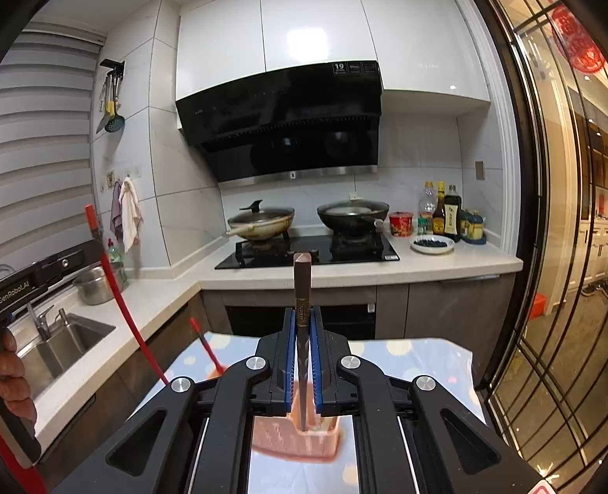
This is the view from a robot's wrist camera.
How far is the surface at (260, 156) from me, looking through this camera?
It's roughly 119.4 cm from the lens.
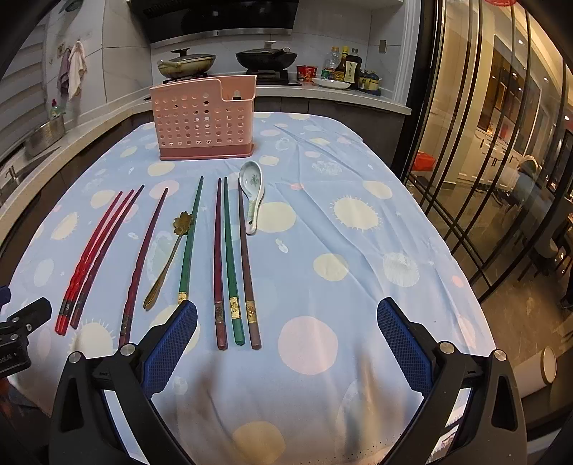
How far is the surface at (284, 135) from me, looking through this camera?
It's roughly 46.0 cm from the lens.
